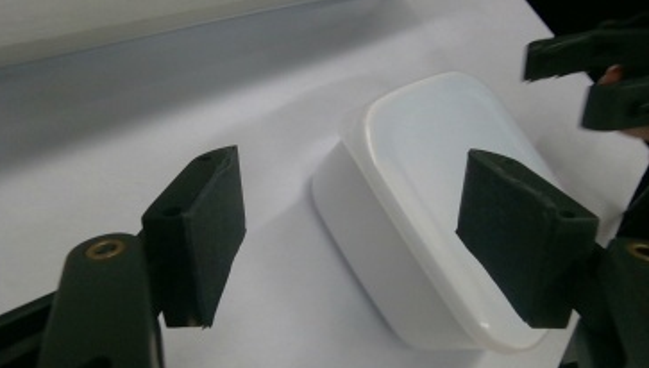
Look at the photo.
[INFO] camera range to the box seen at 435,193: 16.0 centimeters.
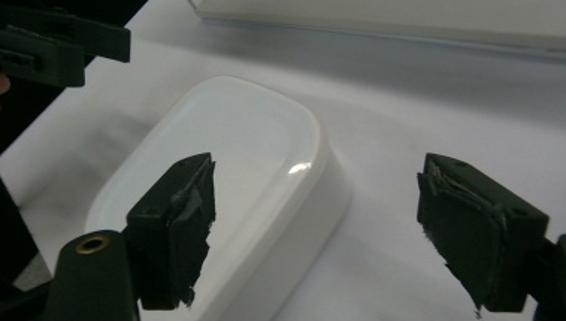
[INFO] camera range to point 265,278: 18.3 centimeters.
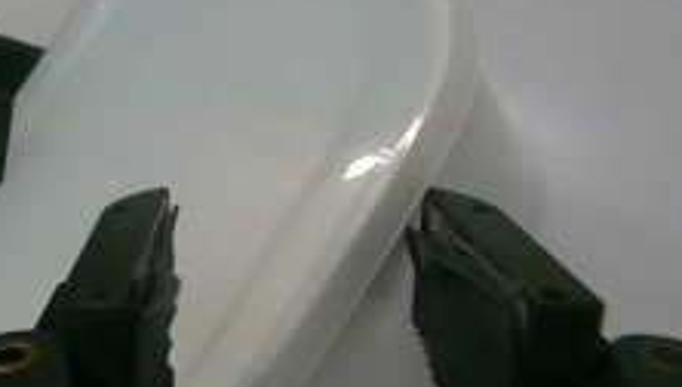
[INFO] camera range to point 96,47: 15.6 centimeters.
